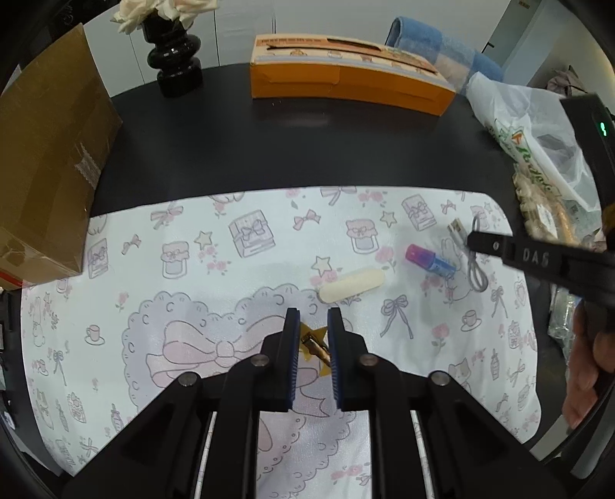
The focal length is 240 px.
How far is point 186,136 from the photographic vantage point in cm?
25.3

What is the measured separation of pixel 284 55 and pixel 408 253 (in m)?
0.305

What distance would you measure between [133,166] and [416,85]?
42.9cm

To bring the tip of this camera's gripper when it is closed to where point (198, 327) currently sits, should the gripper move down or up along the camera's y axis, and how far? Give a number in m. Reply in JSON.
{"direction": "down", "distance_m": 0.030}

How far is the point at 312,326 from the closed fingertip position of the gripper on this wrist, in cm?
7.2

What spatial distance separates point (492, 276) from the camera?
239 mm

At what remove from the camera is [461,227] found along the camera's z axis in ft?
0.593

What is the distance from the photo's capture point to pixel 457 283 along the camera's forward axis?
22.9cm

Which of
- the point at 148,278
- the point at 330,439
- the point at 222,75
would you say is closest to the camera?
the point at 330,439

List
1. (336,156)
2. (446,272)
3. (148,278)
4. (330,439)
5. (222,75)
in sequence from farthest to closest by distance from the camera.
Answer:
(222,75)
(336,156)
(446,272)
(148,278)
(330,439)

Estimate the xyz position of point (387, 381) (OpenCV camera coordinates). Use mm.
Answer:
(23, 40, 63)

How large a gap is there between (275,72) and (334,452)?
443 millimetres

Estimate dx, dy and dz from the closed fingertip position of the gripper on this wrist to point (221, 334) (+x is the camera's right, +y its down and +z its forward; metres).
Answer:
(-0.079, 0.034, 0.054)

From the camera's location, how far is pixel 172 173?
23.1 centimetres

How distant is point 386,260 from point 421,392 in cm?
17.3

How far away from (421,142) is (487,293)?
0.232 meters

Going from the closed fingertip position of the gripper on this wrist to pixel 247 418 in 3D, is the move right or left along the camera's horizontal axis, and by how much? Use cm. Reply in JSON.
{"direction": "left", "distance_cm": 1.7}

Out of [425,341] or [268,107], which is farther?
[268,107]

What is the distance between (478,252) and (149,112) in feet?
1.572

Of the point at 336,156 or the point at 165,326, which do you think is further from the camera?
the point at 336,156

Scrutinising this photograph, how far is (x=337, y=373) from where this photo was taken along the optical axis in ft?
0.241

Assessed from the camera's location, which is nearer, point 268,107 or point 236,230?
point 236,230

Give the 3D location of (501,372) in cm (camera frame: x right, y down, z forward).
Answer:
(23.5, 14.9, 19.7)

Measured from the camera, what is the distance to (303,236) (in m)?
0.224

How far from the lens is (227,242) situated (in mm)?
212

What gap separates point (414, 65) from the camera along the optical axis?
0.927 ft

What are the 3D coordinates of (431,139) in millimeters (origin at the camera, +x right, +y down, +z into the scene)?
(186, -179, 307)
